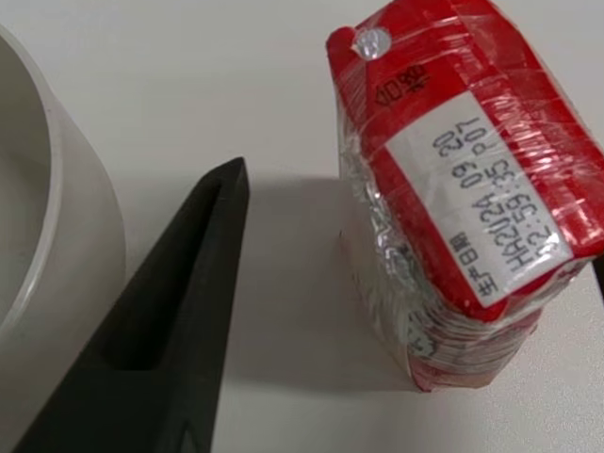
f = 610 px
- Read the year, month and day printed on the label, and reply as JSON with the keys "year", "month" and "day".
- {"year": "2024", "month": "09", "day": "20"}
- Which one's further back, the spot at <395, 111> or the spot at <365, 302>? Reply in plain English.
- The spot at <365, 302>, by depth.
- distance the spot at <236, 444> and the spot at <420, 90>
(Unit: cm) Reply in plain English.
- The distance is about 10.6 cm.
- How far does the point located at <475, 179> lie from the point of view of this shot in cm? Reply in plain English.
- 7.6 cm or so.
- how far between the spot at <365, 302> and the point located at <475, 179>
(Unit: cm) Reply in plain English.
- Estimated: 8.0 cm.
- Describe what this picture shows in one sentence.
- A small red package in clear plastic wrap, with a printed white label, stands on a pale surface near a black gripper finger, with part of a round white container at the left edge.
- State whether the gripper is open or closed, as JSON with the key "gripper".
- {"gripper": "open"}
